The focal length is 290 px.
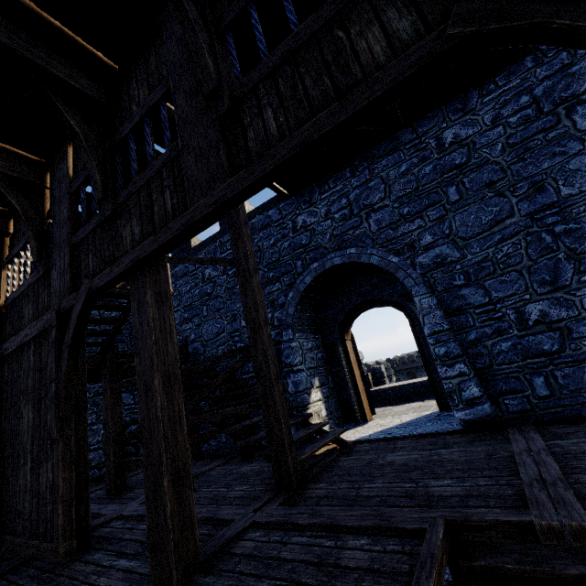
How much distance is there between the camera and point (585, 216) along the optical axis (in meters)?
4.47

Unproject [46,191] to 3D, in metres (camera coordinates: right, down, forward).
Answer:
(-4.18, -1.71, 4.96)

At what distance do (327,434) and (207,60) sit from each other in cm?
585

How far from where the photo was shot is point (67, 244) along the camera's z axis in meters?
4.19

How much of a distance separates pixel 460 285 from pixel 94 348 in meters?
10.4

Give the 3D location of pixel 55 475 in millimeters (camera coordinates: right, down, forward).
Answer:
(-2873, 2209, 3543)

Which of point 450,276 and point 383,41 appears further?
point 450,276

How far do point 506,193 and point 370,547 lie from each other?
5.55m

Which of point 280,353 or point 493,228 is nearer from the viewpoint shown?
point 493,228

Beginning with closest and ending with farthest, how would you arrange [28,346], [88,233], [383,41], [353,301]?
[383,41]
[88,233]
[28,346]
[353,301]

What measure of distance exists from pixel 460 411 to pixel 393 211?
3.91 metres

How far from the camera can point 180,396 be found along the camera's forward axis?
3084 millimetres

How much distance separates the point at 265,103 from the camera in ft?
8.08

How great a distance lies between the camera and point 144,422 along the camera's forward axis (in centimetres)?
294

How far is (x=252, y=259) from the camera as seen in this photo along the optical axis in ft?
16.6

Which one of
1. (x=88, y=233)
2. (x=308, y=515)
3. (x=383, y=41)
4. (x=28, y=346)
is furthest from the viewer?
(x=28, y=346)

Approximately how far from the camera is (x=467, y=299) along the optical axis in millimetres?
5188

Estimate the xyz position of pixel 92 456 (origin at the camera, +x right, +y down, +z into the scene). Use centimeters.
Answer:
(-572, 465, 834)

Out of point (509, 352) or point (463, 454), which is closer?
point (463, 454)

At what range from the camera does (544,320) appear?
459 centimetres

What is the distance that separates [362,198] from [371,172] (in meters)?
0.59

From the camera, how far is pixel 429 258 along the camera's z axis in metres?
5.61

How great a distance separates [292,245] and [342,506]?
5.48 meters
